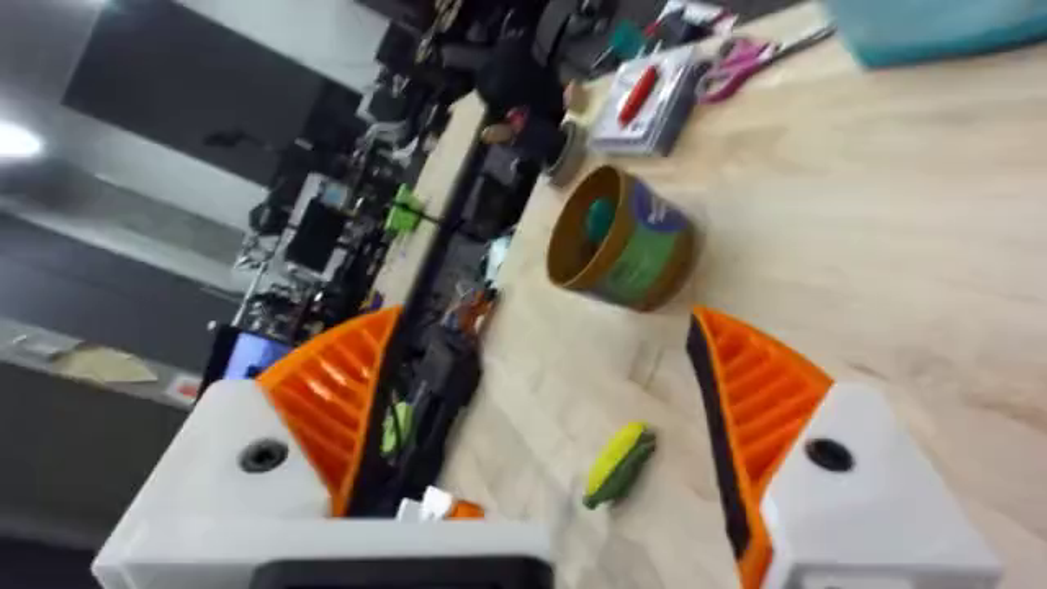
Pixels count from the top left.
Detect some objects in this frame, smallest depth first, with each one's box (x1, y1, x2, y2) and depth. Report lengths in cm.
- yellow and green toy corn: [582, 422, 656, 509]; 53.7 cm
- pink scissors: [702, 25, 834, 103]; 66.0 cm
- teal object: [586, 198, 615, 245]; 66.2 cm
- red marker: [618, 65, 659, 126]; 76.6 cm
- computer monitor: [200, 326, 293, 394]; 157.3 cm
- teal object: [609, 21, 646, 61]; 162.1 cm

